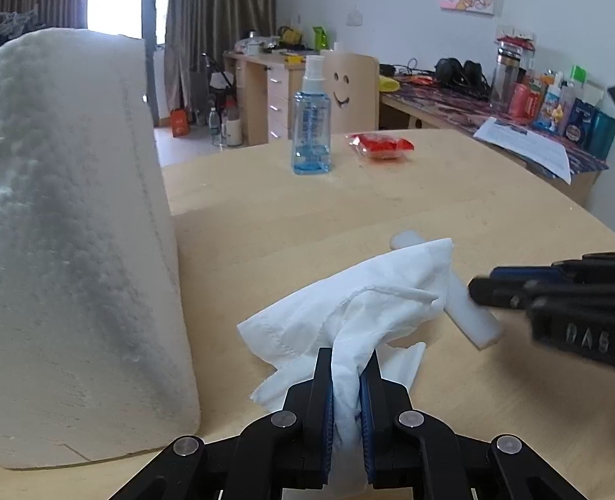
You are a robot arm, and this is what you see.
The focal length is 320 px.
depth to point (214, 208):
28.6 centimetres
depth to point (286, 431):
7.1 centimetres
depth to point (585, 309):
8.1 centimetres
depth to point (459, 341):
17.1 centimetres
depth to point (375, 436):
6.8 centimetres
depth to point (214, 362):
16.3 centimetres
